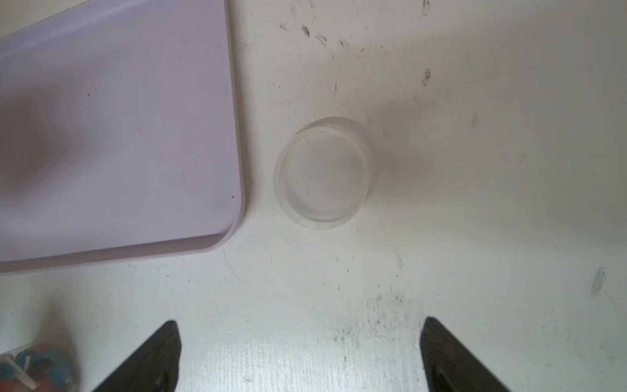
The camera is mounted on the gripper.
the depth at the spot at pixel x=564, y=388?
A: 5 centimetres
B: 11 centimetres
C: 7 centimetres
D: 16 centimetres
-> D: 16 centimetres
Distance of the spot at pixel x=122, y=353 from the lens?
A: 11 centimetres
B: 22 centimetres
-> B: 22 centimetres
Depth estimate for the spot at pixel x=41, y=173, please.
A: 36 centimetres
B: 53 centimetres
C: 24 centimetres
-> C: 24 centimetres
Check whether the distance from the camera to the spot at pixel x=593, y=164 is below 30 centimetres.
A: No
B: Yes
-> B: Yes
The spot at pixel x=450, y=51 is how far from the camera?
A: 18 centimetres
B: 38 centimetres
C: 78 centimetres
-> A: 18 centimetres
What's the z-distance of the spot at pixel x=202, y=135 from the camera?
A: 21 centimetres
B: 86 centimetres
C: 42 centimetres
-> A: 21 centimetres
